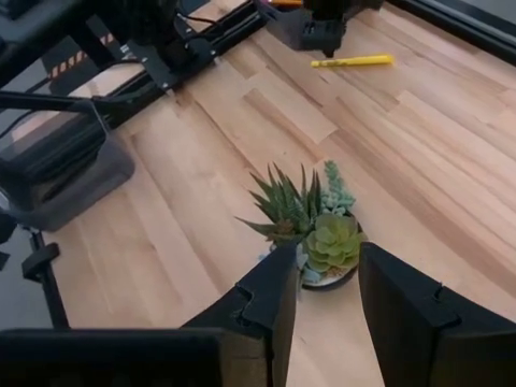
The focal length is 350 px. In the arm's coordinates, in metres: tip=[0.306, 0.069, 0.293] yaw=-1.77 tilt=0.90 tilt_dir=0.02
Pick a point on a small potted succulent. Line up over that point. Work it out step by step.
Small potted succulent: at (314, 221)
Going straight down, the gripper lands at: (384, 352)
Offset right in the picture ≈ -0.056 m
Offset up in the picture ≈ 0.121 m
Picture right, in the arm's axes = (cos(yaw), sin(yaw)) = (cos(-1.77), sin(-1.77)) = (-0.198, -0.980)
Picture up, in the arm's axes = (-sin(yaw), cos(yaw)) = (0.980, -0.198)
Move = offset right × picture right + offset up × picture up = -0.056 × (-0.198, -0.980) + 0.121 × (0.980, -0.198) = (0.130, 0.031) m
New position = tip + move = (0.306, 0.069) + (0.130, 0.031) = (0.436, 0.100) m
Length of the move = √(0.130² + 0.031²) = 0.134 m
Lined up to begin with (within 0.02 m)? 0.134 ≥ 0.02, so no
